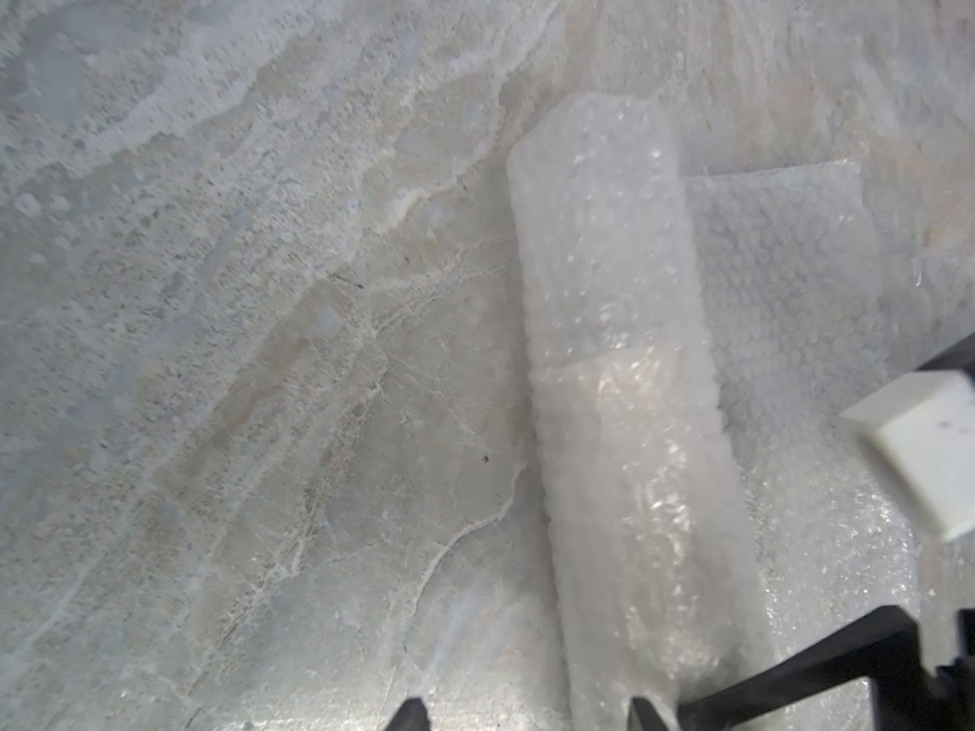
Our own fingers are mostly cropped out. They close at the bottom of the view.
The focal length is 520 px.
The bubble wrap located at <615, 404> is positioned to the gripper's right.
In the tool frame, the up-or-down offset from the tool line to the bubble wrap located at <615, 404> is 0.4in up.
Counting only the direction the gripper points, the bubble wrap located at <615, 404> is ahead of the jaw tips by 4.1in.
